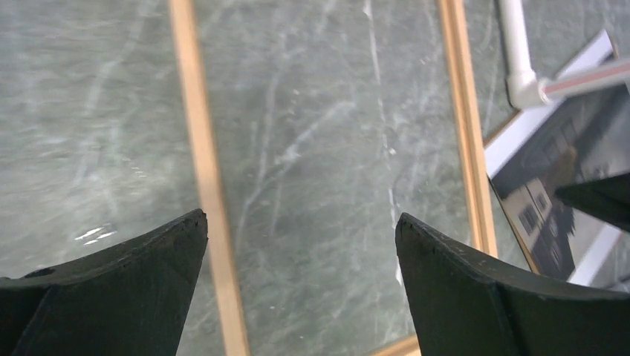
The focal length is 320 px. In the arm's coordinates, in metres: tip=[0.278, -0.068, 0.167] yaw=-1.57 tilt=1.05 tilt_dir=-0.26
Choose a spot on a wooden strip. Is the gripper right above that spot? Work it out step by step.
Wooden strip: pixel (202, 172)
Where the gripper would land: (237, 214)
Error right in the image ≈ -0.033 m
Error up in the image ≈ 0.035 m
Image right, in the arm's axes = (cos(yaw), sin(yaw)) = (cos(-1.57), sin(-1.57)) = (0.001, -1.000)
Image up, in the arm's axes = (-sin(yaw), cos(yaw)) = (1.000, 0.001)
Move = error right × image right + error up × image up = -0.033 × (0.001, -1.000) + 0.035 × (1.000, 0.001) = (0.035, 0.033) m
New position = tip + move = (0.278, -0.068) + (0.035, 0.033) = (0.313, -0.035) m
Distance to move = √(0.035² + 0.033²) = 0.048 m
Lined up (within 0.02 m)? 0.048 ≥ 0.02, so no
